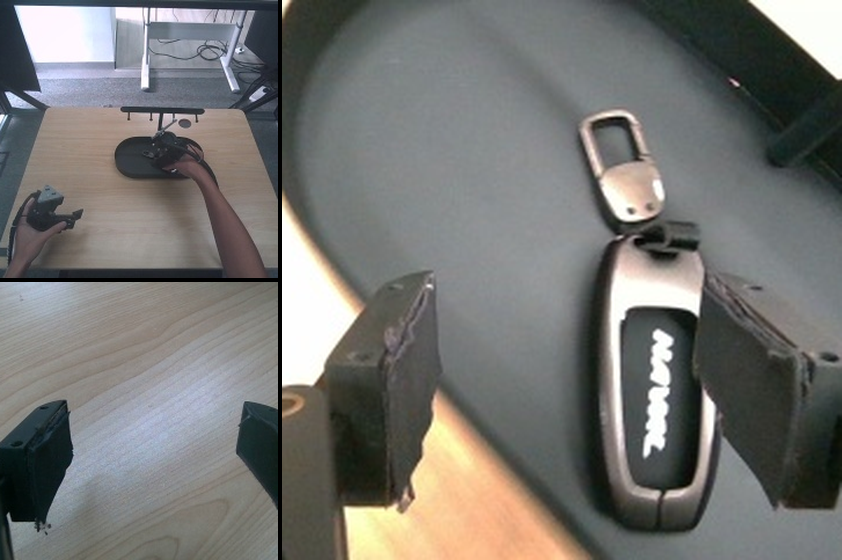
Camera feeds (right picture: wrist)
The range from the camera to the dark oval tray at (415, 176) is 7 inches.
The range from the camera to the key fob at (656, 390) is 6 inches.
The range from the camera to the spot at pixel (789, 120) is 7 inches.
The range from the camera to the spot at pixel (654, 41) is 7 inches.
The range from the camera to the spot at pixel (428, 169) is 7 inches.
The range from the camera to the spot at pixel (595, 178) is 7 inches.
